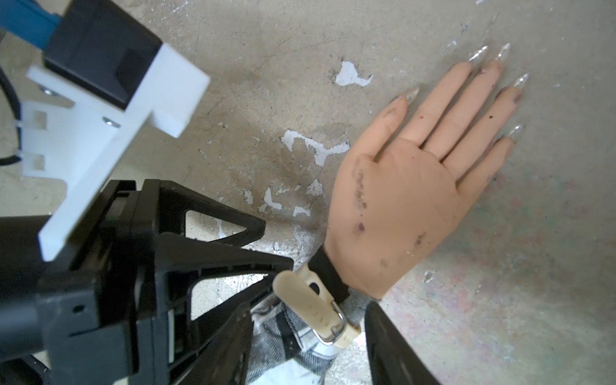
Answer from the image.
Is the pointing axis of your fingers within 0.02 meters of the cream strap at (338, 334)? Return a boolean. false
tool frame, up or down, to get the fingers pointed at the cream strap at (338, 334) down
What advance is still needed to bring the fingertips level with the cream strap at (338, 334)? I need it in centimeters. 1.5
